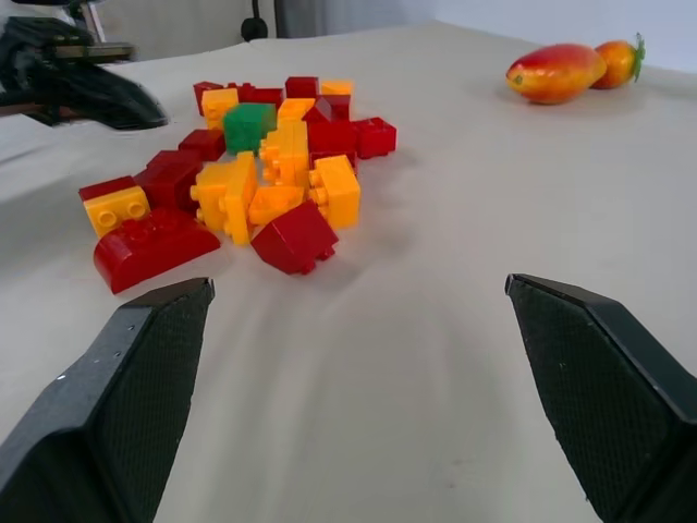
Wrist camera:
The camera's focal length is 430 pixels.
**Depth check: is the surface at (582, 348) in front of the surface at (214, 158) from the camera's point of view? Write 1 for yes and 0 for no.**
1

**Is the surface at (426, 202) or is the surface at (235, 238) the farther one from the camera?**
the surface at (426, 202)

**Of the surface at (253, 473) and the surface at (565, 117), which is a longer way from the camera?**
the surface at (565, 117)

